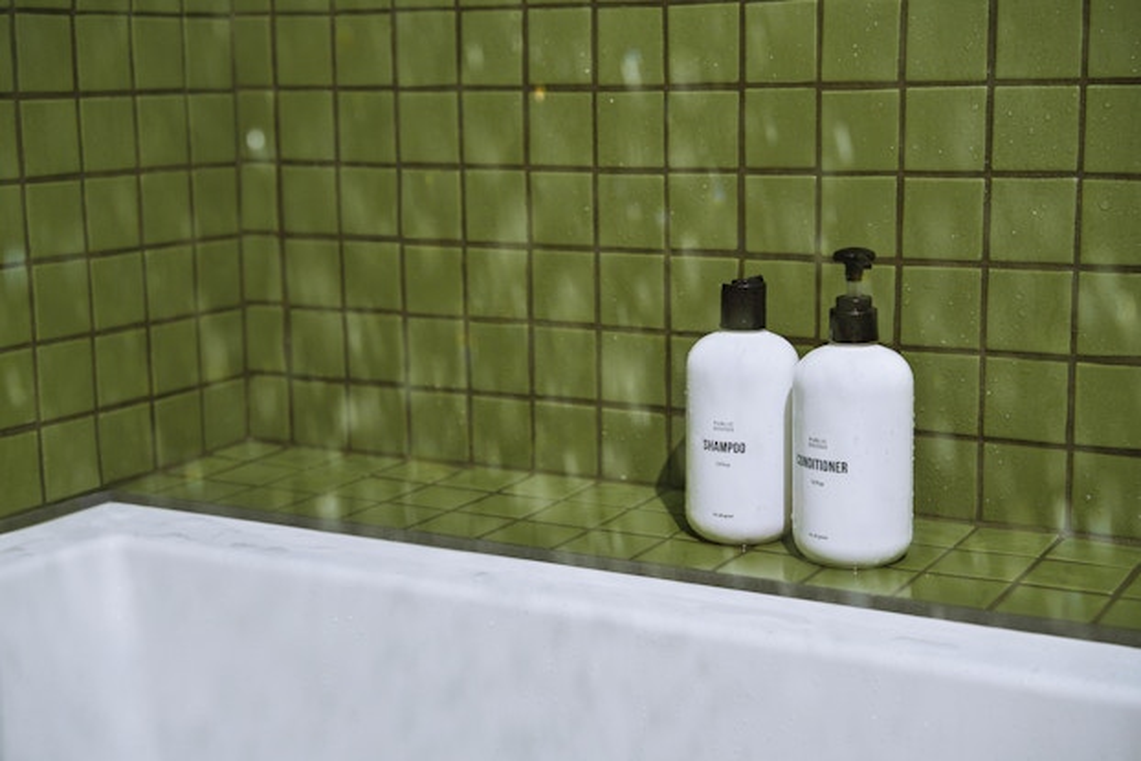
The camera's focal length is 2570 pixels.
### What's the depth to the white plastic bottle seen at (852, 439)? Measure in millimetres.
1574 mm

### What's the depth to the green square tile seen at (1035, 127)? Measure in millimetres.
1623 mm

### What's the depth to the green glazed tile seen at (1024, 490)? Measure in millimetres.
1670 mm

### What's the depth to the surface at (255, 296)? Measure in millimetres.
1966 mm

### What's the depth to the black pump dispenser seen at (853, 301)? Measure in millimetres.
1582 mm

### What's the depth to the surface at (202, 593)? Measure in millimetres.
1698 mm

